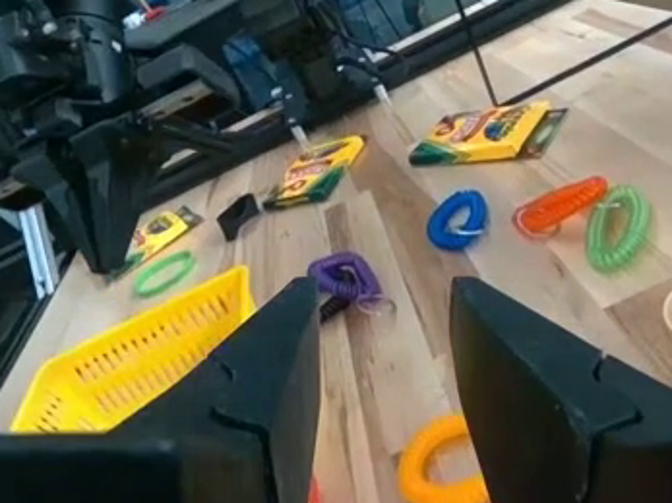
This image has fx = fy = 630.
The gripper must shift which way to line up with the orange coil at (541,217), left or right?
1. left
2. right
2
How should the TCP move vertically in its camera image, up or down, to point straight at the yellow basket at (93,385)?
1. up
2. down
2
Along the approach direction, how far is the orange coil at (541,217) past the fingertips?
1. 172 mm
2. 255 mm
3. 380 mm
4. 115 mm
2
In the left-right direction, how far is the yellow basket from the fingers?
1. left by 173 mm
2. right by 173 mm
1
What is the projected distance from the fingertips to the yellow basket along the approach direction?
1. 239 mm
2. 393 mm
1
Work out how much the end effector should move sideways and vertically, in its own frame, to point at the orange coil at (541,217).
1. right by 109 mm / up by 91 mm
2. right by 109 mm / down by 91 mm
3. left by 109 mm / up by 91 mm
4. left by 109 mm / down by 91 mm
2
